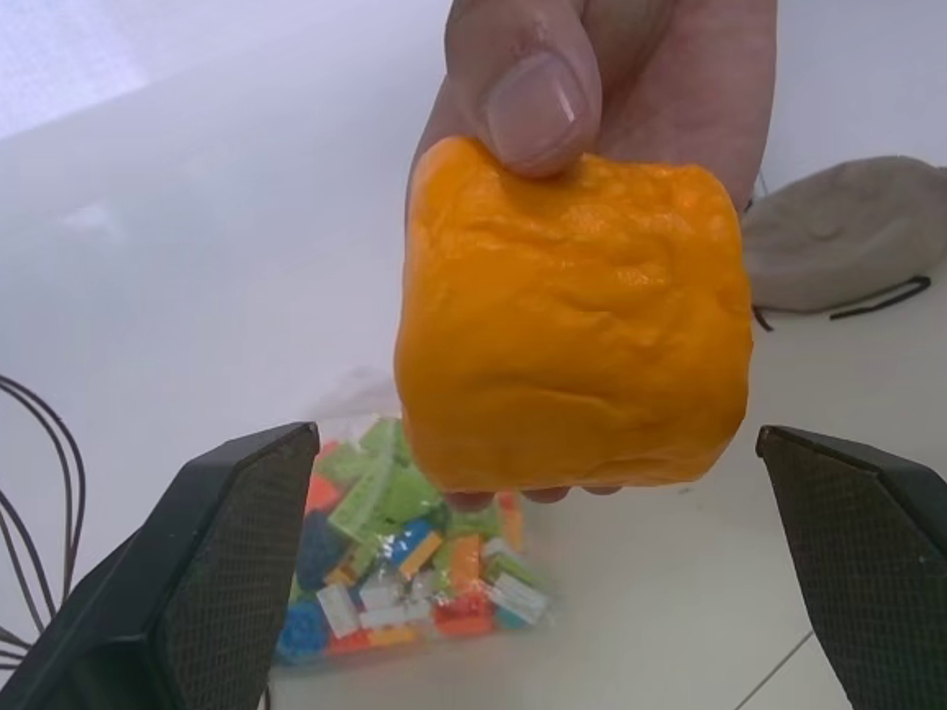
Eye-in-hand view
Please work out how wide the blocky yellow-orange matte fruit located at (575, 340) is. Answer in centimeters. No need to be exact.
Somewhere near 5 centimeters.

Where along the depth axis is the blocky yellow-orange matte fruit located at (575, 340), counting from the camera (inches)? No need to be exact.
It's about 4 inches away.

